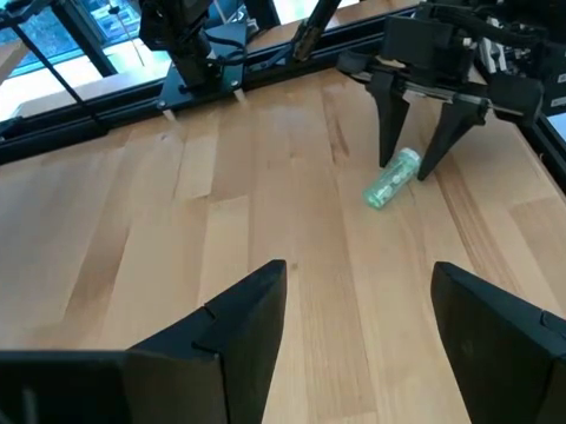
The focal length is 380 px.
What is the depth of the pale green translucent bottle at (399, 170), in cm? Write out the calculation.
Actual span ≈ 6.6 cm
Edge pixels: (367, 203), (417, 153)
Apparent span = sqrt((417 - 367)^2 + (203 - 153)^2) = 71 px
Depth = focal length * actual span / apparent span = 380 * 6.6 / 71 = 35.3 cm
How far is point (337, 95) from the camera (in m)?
0.49
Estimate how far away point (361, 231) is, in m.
0.35
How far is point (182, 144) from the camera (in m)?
0.50
